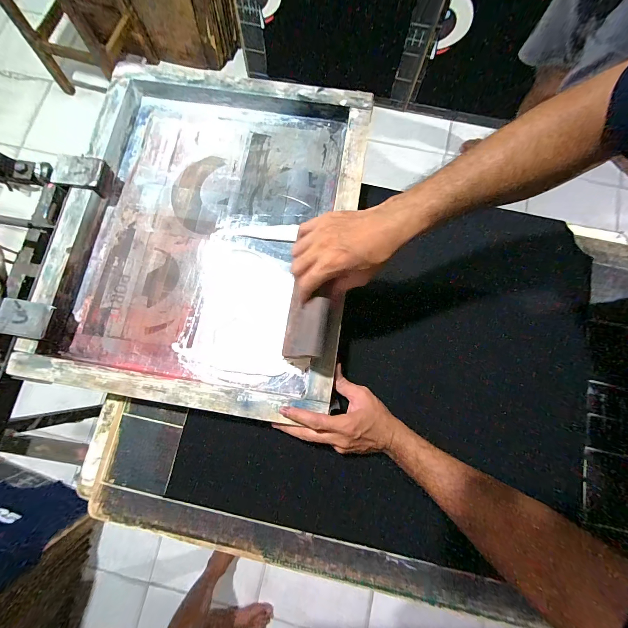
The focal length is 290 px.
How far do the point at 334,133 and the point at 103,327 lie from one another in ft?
1.717

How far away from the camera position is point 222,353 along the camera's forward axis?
0.450 m

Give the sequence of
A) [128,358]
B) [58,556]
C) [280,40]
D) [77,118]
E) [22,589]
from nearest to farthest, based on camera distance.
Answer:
[128,358] → [22,589] → [58,556] → [280,40] → [77,118]

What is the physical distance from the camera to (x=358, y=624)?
1102 millimetres

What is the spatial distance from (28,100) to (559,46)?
7.430 ft

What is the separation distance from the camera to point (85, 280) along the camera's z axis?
1.539 ft

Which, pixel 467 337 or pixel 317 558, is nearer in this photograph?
pixel 317 558

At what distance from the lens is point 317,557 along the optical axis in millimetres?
408

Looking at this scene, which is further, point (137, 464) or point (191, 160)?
point (191, 160)

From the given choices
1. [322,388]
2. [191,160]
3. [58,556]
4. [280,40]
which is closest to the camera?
[322,388]

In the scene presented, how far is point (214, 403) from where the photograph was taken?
1.311 feet

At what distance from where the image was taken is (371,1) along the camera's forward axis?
1.080 metres

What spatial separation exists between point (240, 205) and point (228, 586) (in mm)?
1337

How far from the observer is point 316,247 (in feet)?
1.082

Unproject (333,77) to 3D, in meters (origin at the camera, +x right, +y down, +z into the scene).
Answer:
(0.088, -1.094, 1.349)

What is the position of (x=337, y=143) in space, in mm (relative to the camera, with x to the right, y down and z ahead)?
(41, -313, 535)

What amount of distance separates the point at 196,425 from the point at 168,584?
1.110 meters

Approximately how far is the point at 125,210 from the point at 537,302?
0.744m

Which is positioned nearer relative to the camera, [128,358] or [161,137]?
[128,358]

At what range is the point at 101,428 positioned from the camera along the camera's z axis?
0.439 m

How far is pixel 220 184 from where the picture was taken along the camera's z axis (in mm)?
511

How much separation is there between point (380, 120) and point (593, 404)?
4.788ft

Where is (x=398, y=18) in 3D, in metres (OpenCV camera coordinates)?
(0.314, -1.108, 1.099)
